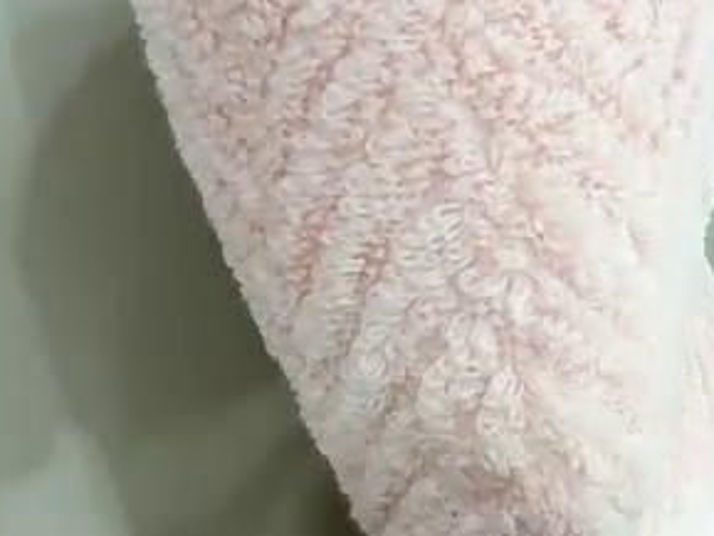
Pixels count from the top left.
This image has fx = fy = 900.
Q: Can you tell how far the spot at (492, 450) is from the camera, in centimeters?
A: Roughly 10.3 cm from the viewpoint.
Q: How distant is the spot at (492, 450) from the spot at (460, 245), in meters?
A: Straight line: 0.025 m.
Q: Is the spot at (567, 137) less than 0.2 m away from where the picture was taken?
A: Yes
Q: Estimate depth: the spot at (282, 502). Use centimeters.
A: Around 21.4 cm.
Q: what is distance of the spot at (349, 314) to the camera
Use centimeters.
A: The depth is 10.7 cm.
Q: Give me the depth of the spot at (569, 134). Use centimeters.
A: It's roughly 9.8 cm from the lens.
